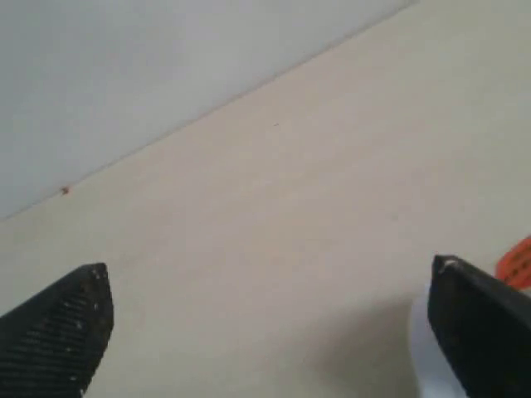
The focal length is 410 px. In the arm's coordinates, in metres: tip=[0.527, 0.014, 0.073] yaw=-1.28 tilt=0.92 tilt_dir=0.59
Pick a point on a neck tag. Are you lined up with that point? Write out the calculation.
Neck tag: at (518, 259)
Going straight down, the gripper lands at: (344, 340)
Error right in the picture ≈ 0.086 m
Error up in the picture ≈ 0.032 m
Picture right, in the arm's axes = (cos(yaw), sin(yaw)) = (cos(-1.28), sin(-1.28)) = (0.287, -0.958)
Picture up, in the arm's axes = (-sin(yaw), cos(yaw)) = (0.958, 0.287)
Move = error right × picture right + error up × picture up = 0.086 × (0.287, -0.958) + 0.032 × (0.958, 0.287) = (0.055, -0.073) m
Goal = tip + move = (0.527, 0.014) + (0.055, -0.073) = (0.582, -0.059) m
Distance to move = √(0.055² + (-0.073)²) = 0.091 m
Lined up (within 0.02 m)? 0.091 ≥ 0.02, so no
